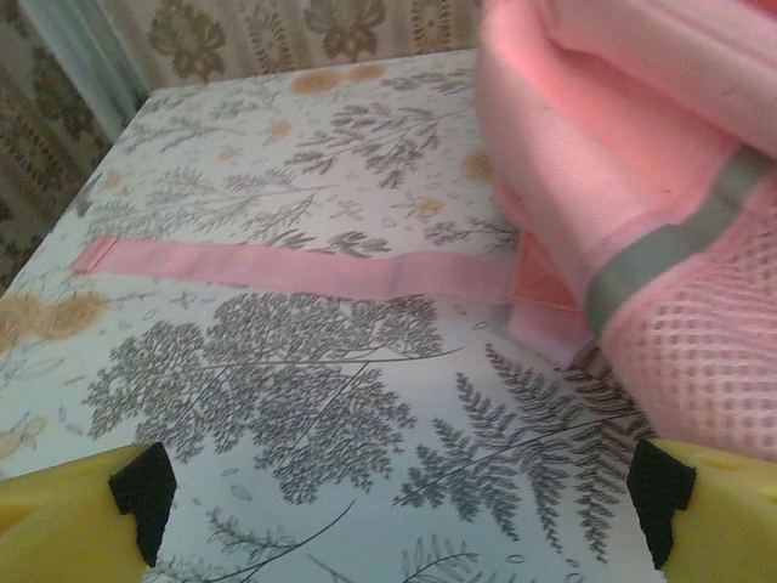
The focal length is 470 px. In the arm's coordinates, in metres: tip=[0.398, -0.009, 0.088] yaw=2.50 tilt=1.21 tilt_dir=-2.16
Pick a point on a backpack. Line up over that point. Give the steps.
Backpack: at (631, 146)
Going straight down, the gripper lands at: (431, 560)
Error right in the picture: about 0.065 m
Error up in the picture: about 0.075 m
Picture right, in the arm's axes = (cos(yaw), sin(yaw)) = (cos(2.50), sin(2.50)) = (-0.801, 0.598)
Picture up, in the arm's axes = (-sin(yaw), cos(yaw)) = (-0.598, -0.801)
Move = error right * picture right + error up * picture up = 0.065 * (-0.801, 0.598) + 0.075 * (-0.598, -0.801) = (-0.097, -0.021) m
Target = tip + move = (0.398, -0.009) + (-0.097, -0.021) = (0.301, -0.030) m
Distance to move = sqrt((-0.097)^2 + (-0.021)^2) = 0.099 m
Already lined up (within 0.02 m)? 0.099 >= 0.02, so no
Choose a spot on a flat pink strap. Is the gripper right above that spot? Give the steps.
Flat pink strap: at (291, 269)
Going straight down, the gripper lands at: (431, 560)
Error right in the picture: about -0.063 m
Error up in the picture: about 0.133 m
Picture right, in the arm's axes = (cos(yaw), sin(yaw)) = (cos(2.50), sin(2.50)) = (-0.801, 0.598)
Picture up, in the arm's axes = (-sin(yaw), cos(yaw)) = (-0.598, -0.801)
Move = error right * picture right + error up * picture up = -0.063 * (-0.801, 0.598) + 0.133 * (-0.598, -0.801) = (-0.029, -0.144) m
Target = tip + move = (0.398, -0.009) + (-0.029, -0.144) = (0.369, -0.153) m
Distance to move = sqrt((-0.029)^2 + (-0.144)^2) = 0.147 m
Lined up (within 0.02 m)? 0.147 >= 0.02, so no
